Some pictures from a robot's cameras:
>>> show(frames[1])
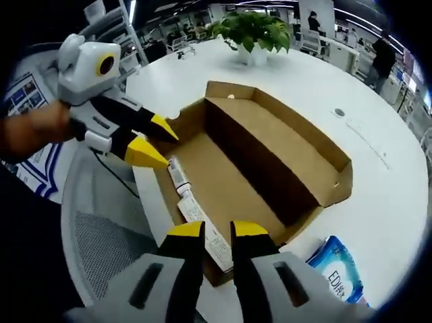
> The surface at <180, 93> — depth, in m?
0.508 metres
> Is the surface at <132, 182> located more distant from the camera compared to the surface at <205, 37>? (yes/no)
no
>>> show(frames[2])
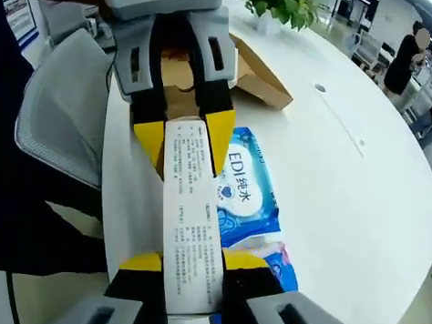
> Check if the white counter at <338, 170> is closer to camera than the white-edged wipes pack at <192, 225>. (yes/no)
no
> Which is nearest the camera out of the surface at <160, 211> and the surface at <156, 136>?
the surface at <156, 136>
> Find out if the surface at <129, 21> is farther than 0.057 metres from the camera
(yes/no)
yes
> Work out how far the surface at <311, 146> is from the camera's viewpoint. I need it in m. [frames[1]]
0.247 metres
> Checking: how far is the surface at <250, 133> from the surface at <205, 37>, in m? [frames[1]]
5.622 metres
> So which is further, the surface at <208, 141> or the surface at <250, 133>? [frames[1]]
the surface at <208, 141>
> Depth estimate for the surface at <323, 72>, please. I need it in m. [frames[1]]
0.462 metres
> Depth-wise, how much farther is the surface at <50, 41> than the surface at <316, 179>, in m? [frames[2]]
0.827 metres
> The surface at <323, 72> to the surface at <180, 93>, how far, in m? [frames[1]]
0.706 metres
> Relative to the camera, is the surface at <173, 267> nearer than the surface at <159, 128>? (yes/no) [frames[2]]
yes
